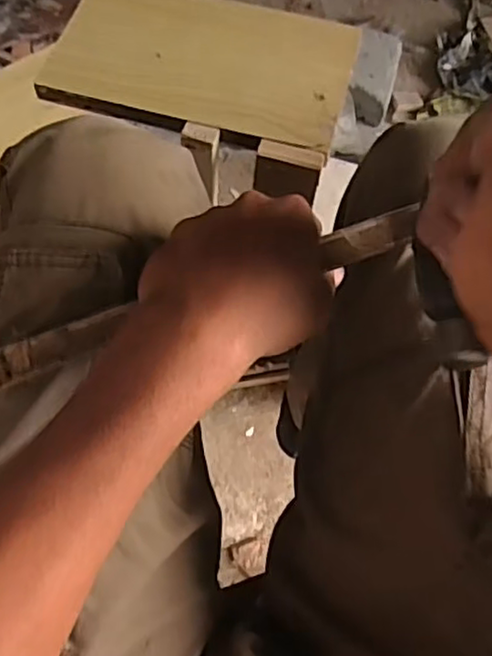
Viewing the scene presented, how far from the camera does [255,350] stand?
0.964ft

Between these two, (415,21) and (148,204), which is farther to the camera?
(415,21)

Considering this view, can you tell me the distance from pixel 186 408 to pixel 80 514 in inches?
2.26

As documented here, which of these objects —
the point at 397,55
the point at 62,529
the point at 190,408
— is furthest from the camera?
the point at 397,55

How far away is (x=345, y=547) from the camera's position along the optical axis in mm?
394

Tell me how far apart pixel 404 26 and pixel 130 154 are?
1235 millimetres

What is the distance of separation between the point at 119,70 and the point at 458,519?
0.429m

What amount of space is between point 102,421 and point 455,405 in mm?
201

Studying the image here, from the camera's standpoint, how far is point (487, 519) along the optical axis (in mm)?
360

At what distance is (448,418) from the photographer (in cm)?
36.9

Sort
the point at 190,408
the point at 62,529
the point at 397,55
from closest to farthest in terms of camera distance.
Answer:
the point at 62,529
the point at 190,408
the point at 397,55

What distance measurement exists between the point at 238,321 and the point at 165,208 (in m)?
0.119

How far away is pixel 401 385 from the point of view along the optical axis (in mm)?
383

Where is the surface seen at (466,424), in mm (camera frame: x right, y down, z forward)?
(121, 53, 366)

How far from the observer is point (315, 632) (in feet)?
1.281

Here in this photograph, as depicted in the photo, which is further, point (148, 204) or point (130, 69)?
point (130, 69)

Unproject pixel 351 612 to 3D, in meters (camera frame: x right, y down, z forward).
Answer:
(0.060, 0.163, 0.385)

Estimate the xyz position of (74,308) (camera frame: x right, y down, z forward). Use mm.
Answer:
(-92, -10, 349)

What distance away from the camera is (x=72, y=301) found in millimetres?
347

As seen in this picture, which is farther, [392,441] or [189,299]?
[392,441]

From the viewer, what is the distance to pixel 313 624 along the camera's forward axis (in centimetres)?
39.3

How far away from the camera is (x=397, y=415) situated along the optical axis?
38.3 centimetres

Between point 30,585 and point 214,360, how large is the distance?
0.356ft
